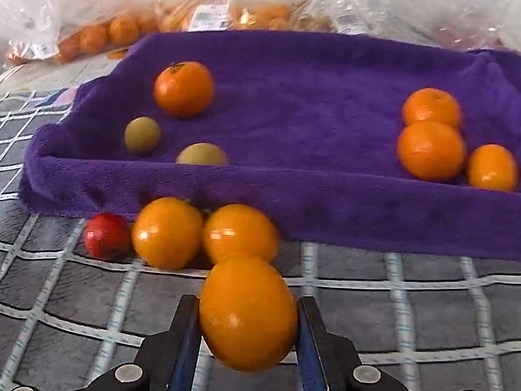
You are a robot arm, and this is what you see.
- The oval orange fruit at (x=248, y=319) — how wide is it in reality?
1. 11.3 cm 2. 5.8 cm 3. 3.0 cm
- 3
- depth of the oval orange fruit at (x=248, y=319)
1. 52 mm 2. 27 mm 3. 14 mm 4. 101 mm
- 4
